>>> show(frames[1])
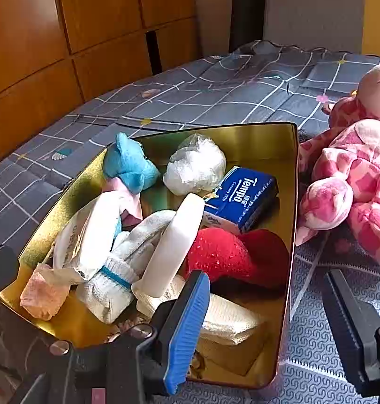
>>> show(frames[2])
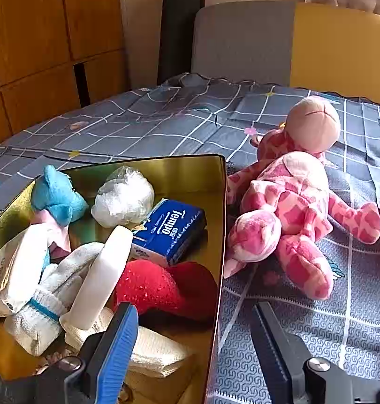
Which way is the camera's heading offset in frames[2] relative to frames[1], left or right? right
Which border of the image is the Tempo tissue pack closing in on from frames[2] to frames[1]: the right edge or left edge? right edge
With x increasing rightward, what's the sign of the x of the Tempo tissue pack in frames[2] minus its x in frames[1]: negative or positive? negative
